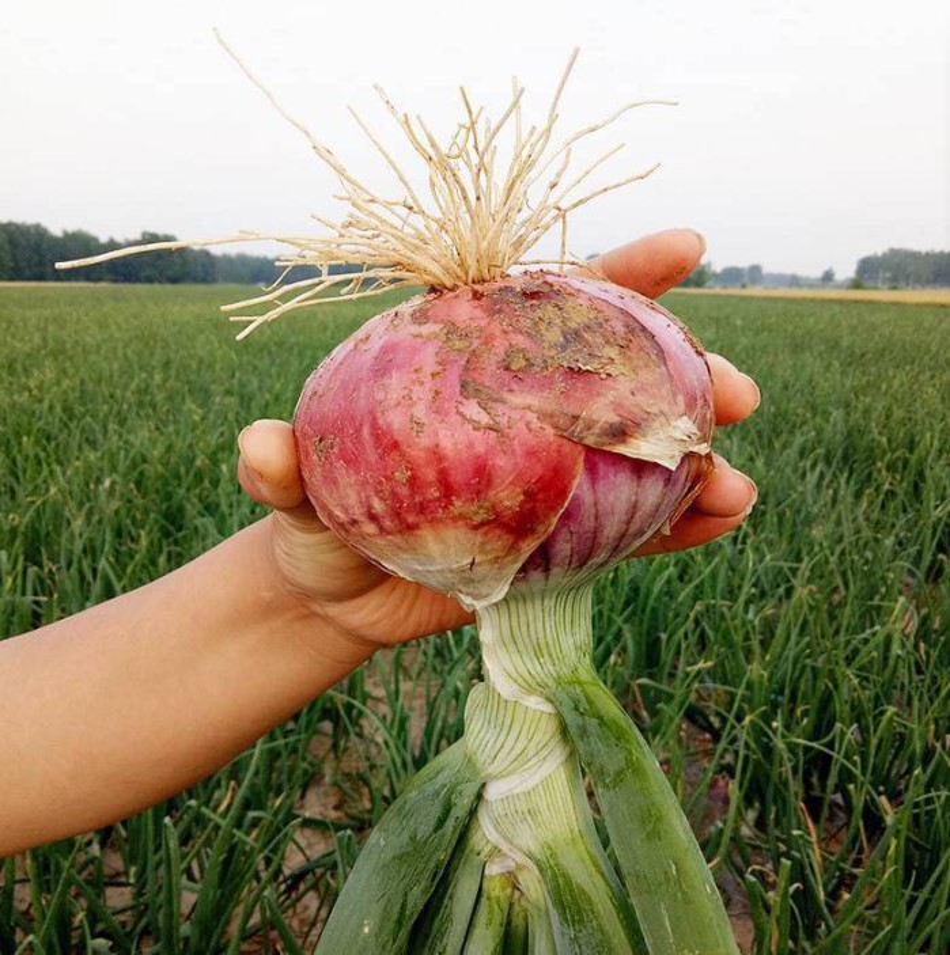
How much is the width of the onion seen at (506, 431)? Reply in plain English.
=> The estimated width of the onion seen at (506, 431) is 0.105m.
